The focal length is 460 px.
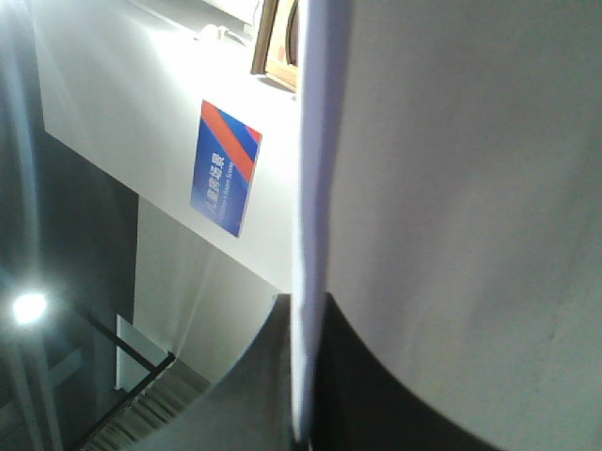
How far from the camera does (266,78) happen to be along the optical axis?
1.691 metres

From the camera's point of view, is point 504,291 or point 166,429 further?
point 504,291

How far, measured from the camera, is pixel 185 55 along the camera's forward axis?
1.808 metres

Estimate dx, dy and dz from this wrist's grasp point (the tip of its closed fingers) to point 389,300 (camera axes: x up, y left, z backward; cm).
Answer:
(-1.3, -4.2, -10.2)

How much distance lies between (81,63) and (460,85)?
2.285 m

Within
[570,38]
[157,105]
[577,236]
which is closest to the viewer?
[570,38]

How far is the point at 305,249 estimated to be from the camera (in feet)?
0.328

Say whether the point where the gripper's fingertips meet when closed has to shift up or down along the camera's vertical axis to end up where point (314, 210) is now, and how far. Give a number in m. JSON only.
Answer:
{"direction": "up", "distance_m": 0.030}

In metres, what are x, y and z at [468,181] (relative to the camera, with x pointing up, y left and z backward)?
(0.012, -0.075, -0.211)

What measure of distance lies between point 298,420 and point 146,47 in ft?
6.643

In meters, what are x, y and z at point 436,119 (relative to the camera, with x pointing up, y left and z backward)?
(0.040, -0.060, -0.208)

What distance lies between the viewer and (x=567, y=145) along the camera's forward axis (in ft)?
0.673

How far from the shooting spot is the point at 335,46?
20.1 centimetres

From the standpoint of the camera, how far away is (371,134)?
220 mm

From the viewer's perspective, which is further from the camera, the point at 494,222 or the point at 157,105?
the point at 157,105

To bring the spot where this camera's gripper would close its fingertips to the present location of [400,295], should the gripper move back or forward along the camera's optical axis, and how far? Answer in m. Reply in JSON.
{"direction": "forward", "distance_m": 0.100}

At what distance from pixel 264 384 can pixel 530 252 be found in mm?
183

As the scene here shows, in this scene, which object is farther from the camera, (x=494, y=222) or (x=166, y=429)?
(x=494, y=222)

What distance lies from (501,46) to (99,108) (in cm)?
229.6

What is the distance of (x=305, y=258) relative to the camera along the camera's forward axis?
0.098m

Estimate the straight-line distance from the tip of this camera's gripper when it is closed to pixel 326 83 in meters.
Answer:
0.113

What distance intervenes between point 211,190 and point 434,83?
1.914 metres

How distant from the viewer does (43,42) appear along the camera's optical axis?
2201mm

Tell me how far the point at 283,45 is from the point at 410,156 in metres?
1.455

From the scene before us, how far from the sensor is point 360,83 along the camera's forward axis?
218 mm

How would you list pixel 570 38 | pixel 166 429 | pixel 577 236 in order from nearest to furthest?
pixel 166 429 → pixel 570 38 → pixel 577 236

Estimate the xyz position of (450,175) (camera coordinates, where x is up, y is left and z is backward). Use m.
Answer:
(0.015, -0.066, -0.211)
